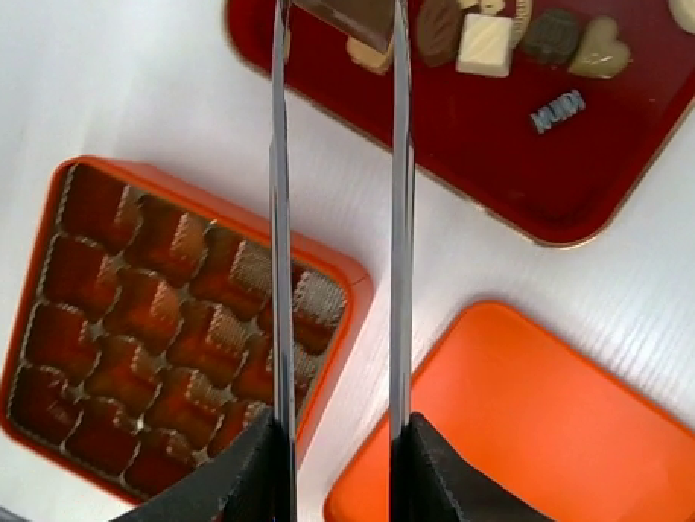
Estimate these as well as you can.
Q1. An arrow drawn on the photo from the cream square to the tan heart points which way horizontally, left or right?
A1. right

Q2. If someone meant to list the tan heart and the cream square from right to left but mistakenly went left to right, which would they name first, the tan heart or the cream square?
A2. the cream square

Q3. With x increasing rightward, is the step dx from the red tray @ (558, 184) to the image centre positive?
A3. no

Q4. Looking at a transparency of this image from the side where it reads correctly, is the red tray @ (558, 184) to the left or right?
A4. right

